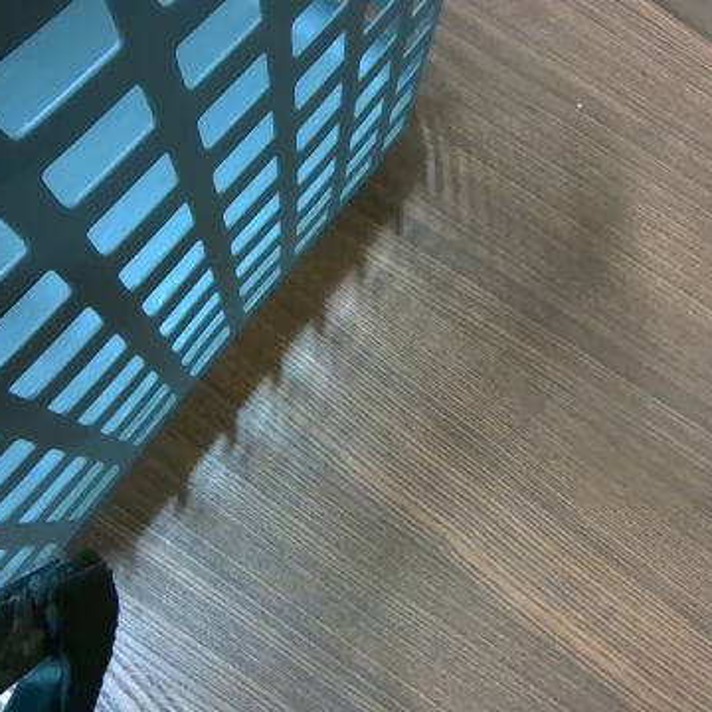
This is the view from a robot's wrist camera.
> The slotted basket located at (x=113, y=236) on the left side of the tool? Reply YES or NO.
YES
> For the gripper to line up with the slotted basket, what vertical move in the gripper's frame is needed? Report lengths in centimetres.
About 3.2 cm up.
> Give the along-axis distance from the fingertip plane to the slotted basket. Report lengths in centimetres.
Around 7.4 cm forward.
